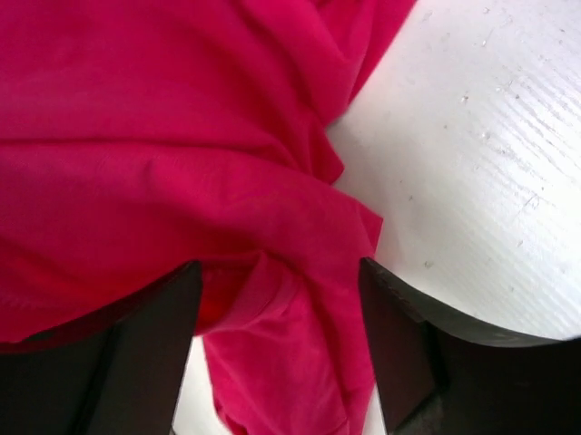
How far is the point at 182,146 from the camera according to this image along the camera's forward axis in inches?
6.39

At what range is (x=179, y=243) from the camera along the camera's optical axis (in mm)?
167

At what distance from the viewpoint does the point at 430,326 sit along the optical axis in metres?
0.08

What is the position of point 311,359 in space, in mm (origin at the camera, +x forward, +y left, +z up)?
(182, -10, -71)

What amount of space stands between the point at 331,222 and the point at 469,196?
69 mm

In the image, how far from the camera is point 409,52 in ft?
0.59

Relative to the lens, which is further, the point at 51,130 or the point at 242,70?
the point at 242,70

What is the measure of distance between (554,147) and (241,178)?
0.14 meters

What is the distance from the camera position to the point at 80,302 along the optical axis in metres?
0.16

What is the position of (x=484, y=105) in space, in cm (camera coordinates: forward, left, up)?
(16.7, -9.0, 5.4)

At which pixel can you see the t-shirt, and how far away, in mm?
(182, 136), 161 mm

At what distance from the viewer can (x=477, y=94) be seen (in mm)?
168

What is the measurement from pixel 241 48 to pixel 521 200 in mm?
151

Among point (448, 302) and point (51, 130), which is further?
point (448, 302)

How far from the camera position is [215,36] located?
0.17 m

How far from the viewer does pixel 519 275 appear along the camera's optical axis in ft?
0.55

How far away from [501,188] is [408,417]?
123 mm

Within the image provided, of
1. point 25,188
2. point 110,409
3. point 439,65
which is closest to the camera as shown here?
point 110,409
